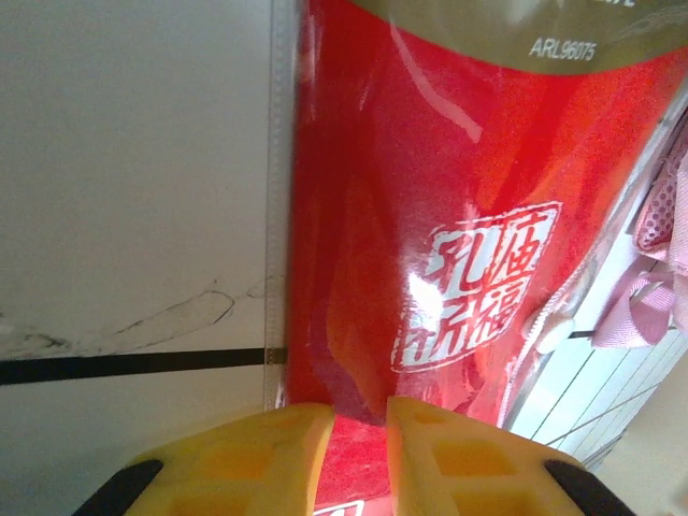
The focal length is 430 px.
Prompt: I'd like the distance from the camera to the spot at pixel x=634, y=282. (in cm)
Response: 19.8 centimetres.

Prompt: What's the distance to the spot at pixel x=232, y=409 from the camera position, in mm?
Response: 82 millimetres.

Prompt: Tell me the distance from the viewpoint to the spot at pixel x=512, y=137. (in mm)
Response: 80 millimetres.

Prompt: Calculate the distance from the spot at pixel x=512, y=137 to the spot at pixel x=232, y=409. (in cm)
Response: 7.4 centimetres.

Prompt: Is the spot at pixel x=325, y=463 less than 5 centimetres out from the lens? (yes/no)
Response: No.

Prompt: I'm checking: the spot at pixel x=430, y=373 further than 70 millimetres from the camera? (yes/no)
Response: Yes.

